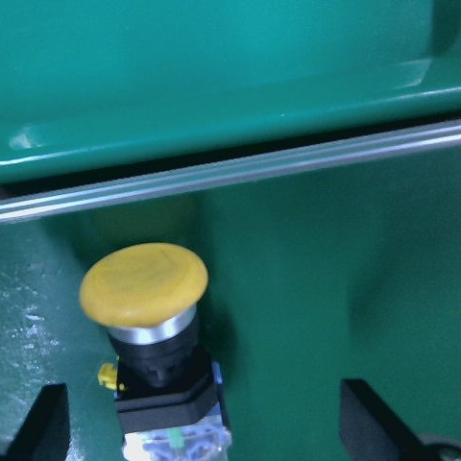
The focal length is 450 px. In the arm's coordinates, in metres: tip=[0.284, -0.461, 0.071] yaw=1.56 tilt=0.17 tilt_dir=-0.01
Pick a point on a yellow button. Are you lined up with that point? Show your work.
Yellow button: at (143, 283)
Spot straight below the gripper: (200, 391)
Error right in the image ≈ -0.019 m
Error up in the image ≈ 0.047 m
Image right, in the arm's axes = (cos(yaw), sin(yaw)) = (cos(1.56), sin(1.56)) = (0.011, 1.000)
Image up, in the arm's axes = (-sin(yaw), cos(yaw)) = (-1.000, 0.011)
Move = error right · image right + error up · image up = -0.019 · (0.011, 1.000) + 0.047 · (-1.000, 0.011) = (-0.047, -0.018) m
Target = tip + move = (0.284, -0.461) + (-0.047, -0.018) = (0.237, -0.479) m
Distance to move = √((-0.047)² + (-0.018)²) = 0.050 m
Lined up (within 0.02 m)? 0.050 ≥ 0.02, so no
